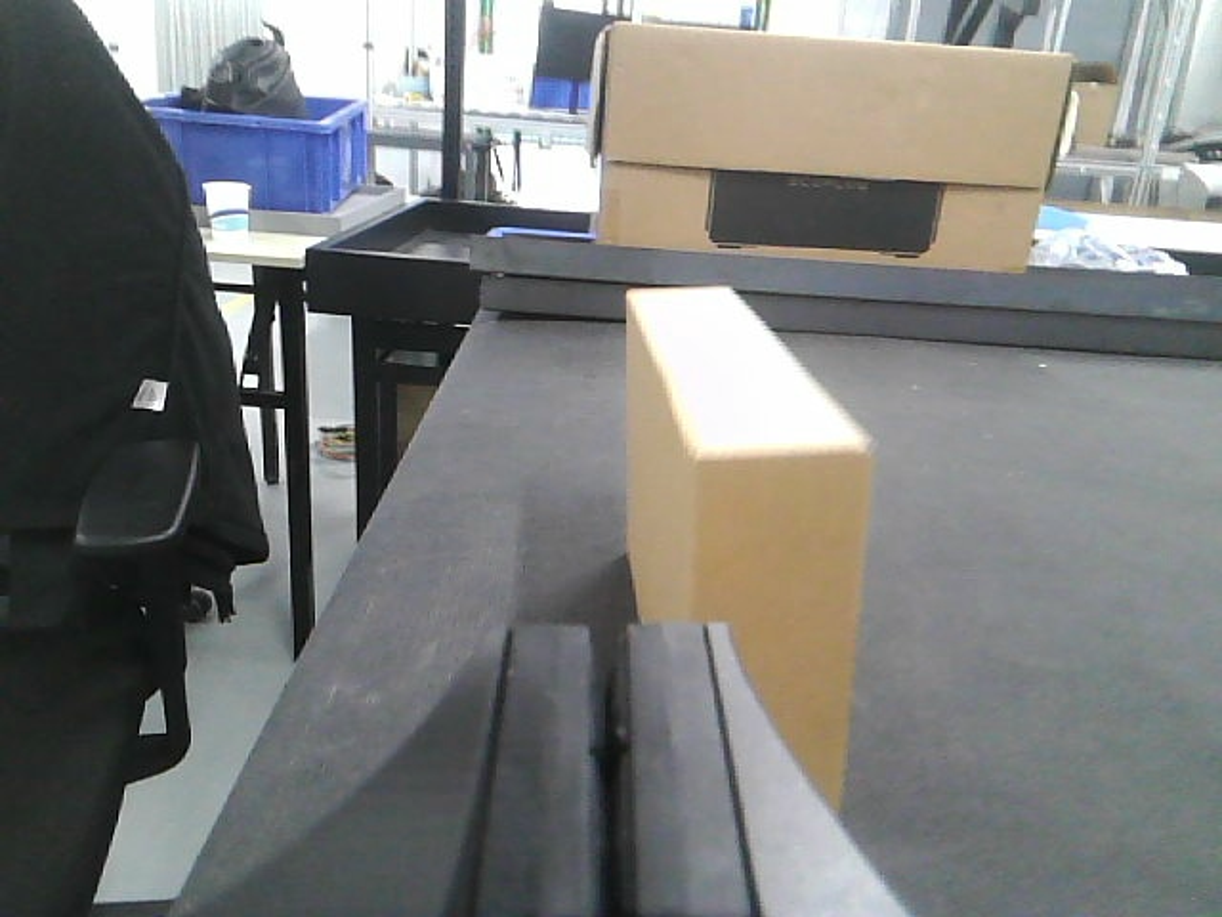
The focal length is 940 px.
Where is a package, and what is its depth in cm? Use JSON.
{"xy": [745, 142], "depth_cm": 98.6}
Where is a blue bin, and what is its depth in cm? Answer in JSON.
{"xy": [298, 163], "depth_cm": 166.3}
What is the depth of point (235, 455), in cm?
112.9
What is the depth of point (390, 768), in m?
0.085
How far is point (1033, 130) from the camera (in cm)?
99.4
